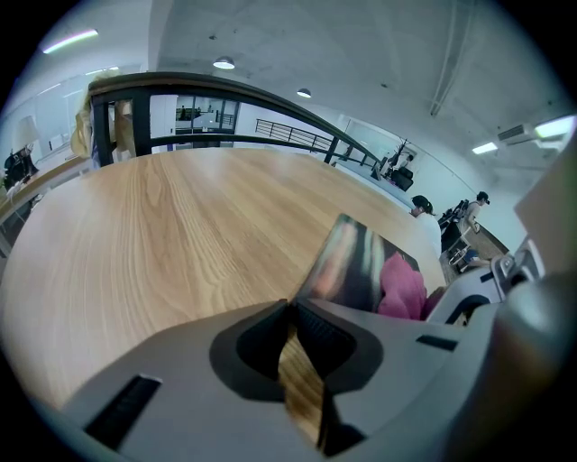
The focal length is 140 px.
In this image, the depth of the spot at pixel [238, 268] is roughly 123 millimetres.
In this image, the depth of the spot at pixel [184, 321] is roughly 75 millimetres.
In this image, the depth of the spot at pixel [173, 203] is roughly 157 millimetres.
